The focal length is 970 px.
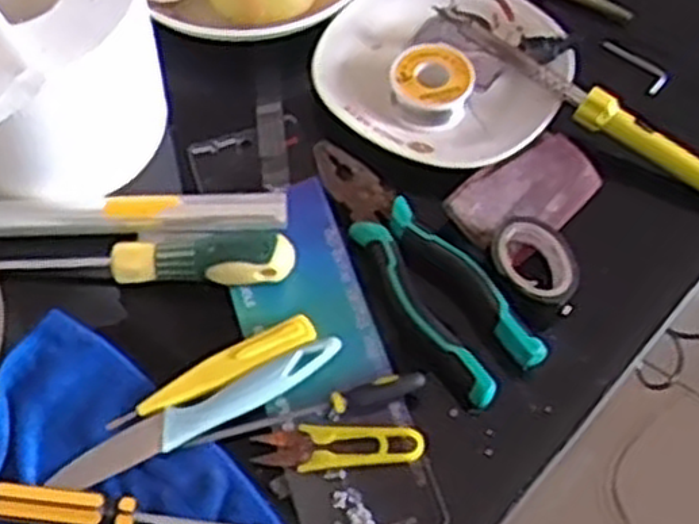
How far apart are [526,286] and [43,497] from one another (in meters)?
0.292

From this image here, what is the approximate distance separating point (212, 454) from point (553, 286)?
0.740ft

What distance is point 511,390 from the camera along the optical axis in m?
0.552

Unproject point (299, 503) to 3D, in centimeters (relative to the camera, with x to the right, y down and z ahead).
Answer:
(-2.7, 12.9, 51.5)

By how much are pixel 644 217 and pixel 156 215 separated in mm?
303

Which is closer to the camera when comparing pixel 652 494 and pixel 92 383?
pixel 92 383

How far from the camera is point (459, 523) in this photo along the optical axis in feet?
1.684

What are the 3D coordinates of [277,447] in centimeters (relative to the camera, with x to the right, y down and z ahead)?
(-4.0, 10.2, 53.3)

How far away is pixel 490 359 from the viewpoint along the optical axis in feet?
1.852

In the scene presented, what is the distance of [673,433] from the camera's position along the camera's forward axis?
980mm

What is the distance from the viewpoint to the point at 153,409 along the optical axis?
1.746 ft

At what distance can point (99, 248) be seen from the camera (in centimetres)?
58.2

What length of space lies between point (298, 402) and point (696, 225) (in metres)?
0.273

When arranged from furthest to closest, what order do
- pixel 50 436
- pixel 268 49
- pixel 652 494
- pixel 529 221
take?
pixel 652 494 > pixel 268 49 > pixel 529 221 > pixel 50 436

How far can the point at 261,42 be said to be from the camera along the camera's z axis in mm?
661

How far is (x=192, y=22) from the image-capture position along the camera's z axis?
660 millimetres

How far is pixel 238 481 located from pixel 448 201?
217 millimetres

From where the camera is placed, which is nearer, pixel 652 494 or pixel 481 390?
pixel 481 390

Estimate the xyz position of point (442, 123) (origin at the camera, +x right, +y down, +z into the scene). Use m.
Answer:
(0.060, -0.090, 0.646)

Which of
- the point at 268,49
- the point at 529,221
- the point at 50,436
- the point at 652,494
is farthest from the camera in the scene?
the point at 652,494

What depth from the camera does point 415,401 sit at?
55.5 centimetres

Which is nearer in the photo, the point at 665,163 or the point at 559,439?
the point at 559,439

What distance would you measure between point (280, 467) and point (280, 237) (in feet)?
0.441
